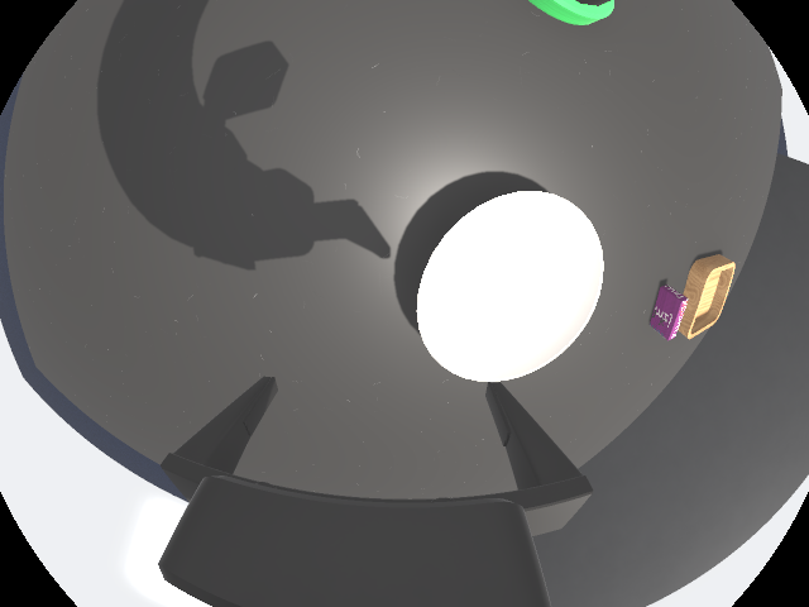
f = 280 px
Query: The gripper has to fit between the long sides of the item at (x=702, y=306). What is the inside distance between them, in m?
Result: 0.087
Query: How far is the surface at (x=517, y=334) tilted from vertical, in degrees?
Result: 59
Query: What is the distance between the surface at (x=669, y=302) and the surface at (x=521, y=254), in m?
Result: 0.205
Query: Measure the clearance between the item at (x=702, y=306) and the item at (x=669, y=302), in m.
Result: 0.054
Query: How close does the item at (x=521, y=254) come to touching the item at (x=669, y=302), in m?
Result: 0.139
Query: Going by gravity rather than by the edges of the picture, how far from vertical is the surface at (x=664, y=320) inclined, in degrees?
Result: 0
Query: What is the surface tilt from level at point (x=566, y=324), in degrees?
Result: 52
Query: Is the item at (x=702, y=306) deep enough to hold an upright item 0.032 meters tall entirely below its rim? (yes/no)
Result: No.
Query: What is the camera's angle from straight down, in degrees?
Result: 29
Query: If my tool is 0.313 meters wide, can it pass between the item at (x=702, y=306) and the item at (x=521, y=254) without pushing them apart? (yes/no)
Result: No.
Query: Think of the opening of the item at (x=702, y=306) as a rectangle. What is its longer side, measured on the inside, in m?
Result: 0.106
